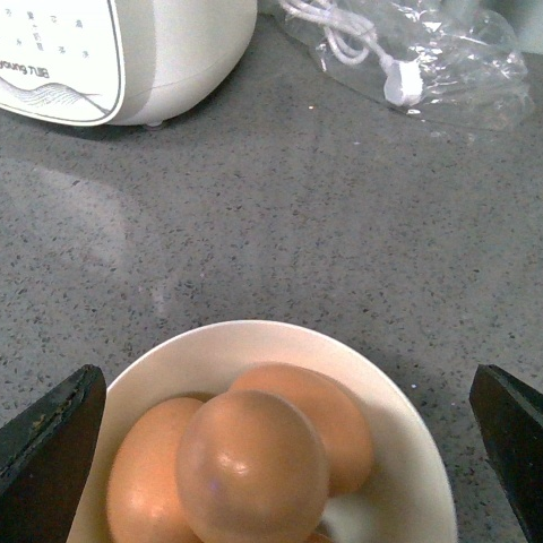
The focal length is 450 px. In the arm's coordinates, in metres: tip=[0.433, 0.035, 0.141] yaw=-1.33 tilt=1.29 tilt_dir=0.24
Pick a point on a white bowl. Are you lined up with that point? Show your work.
White bowl: pixel (405, 503)
Spot straight below the gripper: (276, 409)
Offset right in the image ≈ 0.044 m
Offset up in the image ≈ -0.006 m
Image right, in the arm's axes = (cos(yaw), sin(yaw)) = (cos(-1.33), sin(-1.33)) = (0.238, -0.971)
Image up, in the arm's axes = (-sin(yaw), cos(yaw)) = (0.971, 0.238)
Move = offset right · image right + offset up · image up = 0.044 · (0.238, -0.971) + (-0.006) · (0.971, 0.238) = (0.005, -0.044) m
New position = tip + move = (0.433, 0.035) + (0.005, -0.044) = (0.438, -0.009) m
Distance to move = √(0.005² + (-0.044)²) = 0.044 m
Lined up (within 0.02 m)? 0.044 ≥ 0.02, so no
